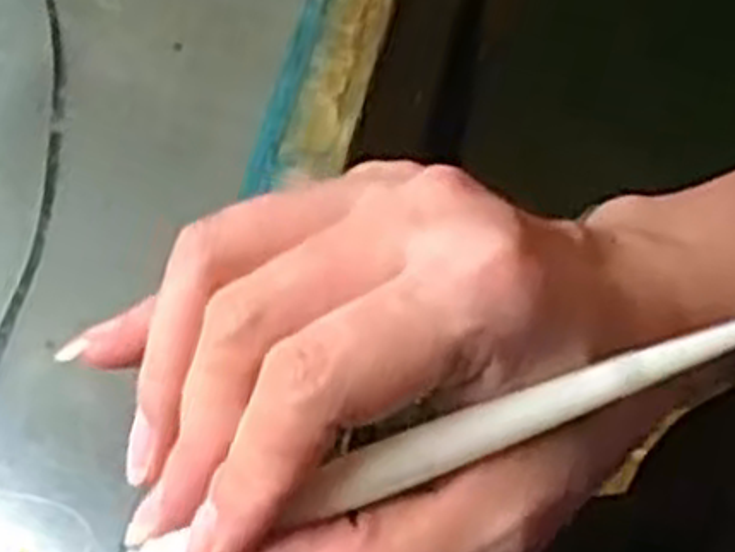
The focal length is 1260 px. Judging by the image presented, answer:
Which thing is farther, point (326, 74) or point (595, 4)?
point (595, 4)

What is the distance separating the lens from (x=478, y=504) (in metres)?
0.25

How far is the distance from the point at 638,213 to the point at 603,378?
0.07m

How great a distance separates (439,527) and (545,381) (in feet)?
0.11

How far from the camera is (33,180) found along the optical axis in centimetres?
51.1

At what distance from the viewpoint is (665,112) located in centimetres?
180.9

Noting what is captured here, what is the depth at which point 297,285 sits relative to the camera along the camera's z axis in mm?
239

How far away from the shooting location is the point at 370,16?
0.33 m

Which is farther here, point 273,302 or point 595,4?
point 595,4

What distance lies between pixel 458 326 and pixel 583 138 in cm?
159.0

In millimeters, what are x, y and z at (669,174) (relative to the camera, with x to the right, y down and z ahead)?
(421, -143, 1770)

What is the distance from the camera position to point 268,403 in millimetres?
226

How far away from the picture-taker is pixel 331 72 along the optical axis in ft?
1.06

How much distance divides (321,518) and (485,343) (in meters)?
0.05

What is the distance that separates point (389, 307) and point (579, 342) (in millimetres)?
41

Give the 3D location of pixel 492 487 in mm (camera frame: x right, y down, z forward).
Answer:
(24, 41, 248)

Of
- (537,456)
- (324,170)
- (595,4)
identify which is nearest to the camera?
(537,456)

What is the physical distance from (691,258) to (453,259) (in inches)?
3.39

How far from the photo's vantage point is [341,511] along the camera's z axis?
0.24m

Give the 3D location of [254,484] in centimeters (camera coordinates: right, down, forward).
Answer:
(-2.0, 3.8, 22.9)

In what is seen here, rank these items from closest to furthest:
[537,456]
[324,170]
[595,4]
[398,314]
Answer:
1. [398,314]
2. [537,456]
3. [324,170]
4. [595,4]

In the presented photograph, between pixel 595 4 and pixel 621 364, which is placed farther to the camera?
pixel 595 4

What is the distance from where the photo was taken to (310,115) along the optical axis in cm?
31.6
